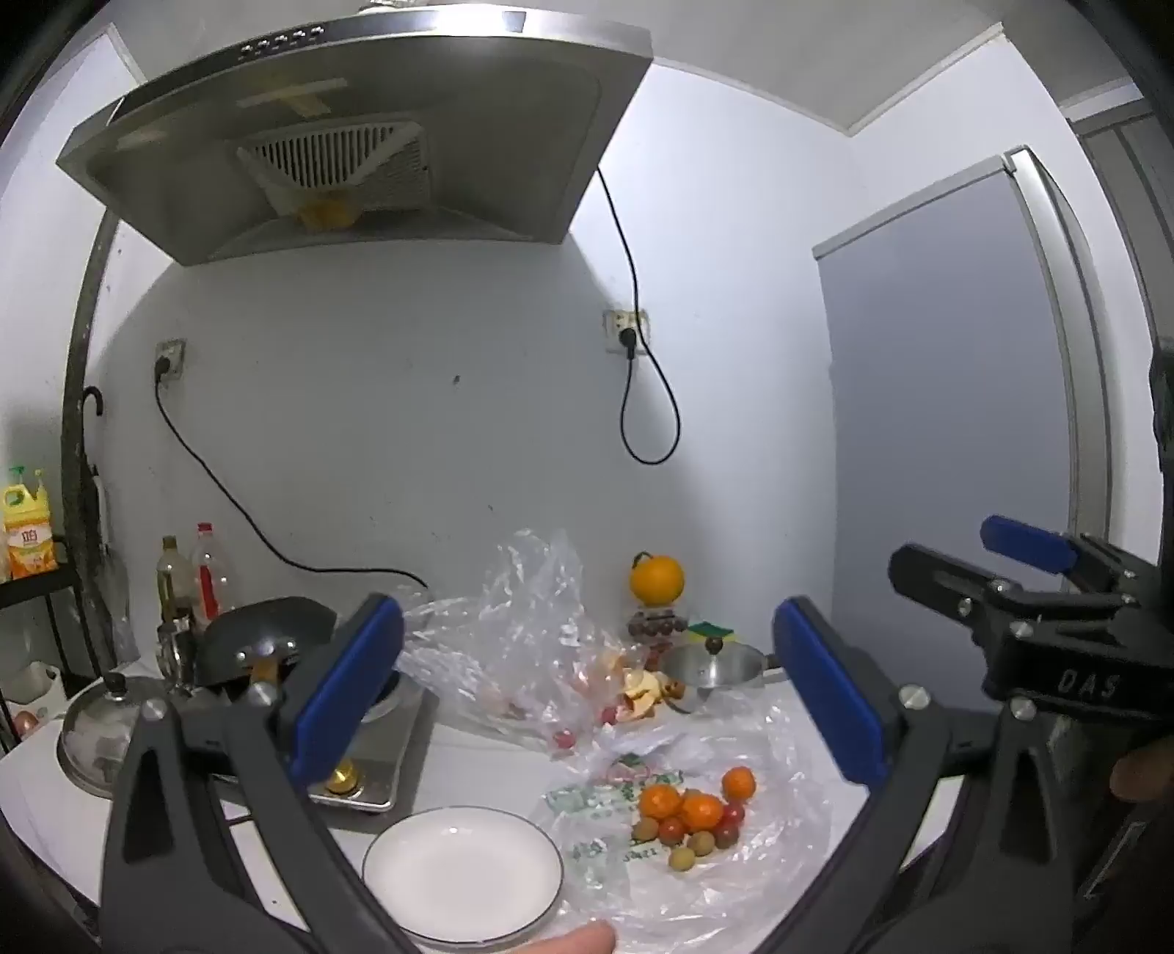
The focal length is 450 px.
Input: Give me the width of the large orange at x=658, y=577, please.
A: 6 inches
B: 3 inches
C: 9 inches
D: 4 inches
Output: D
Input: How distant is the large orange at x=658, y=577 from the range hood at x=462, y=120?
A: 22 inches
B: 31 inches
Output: B
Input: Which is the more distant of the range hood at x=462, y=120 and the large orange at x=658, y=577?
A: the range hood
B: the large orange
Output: B
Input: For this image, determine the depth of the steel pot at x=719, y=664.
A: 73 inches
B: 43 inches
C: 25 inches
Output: C
